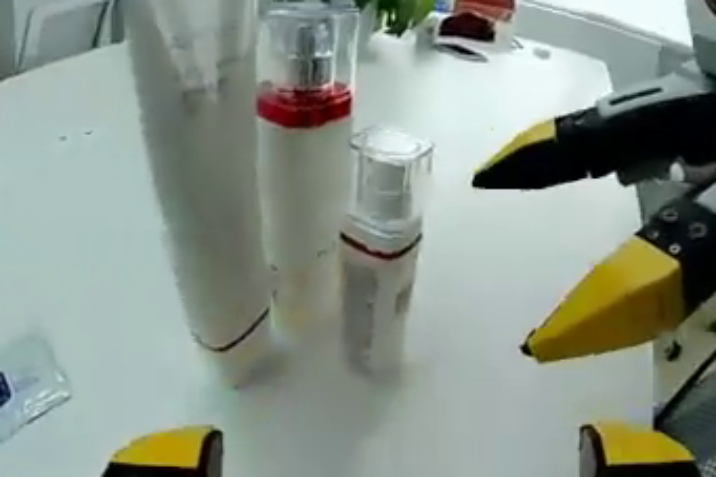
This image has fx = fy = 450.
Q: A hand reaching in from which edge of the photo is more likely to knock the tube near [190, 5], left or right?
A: left
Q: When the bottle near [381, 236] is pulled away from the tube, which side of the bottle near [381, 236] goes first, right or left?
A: right
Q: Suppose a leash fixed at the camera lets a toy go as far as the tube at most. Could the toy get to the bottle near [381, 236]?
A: no
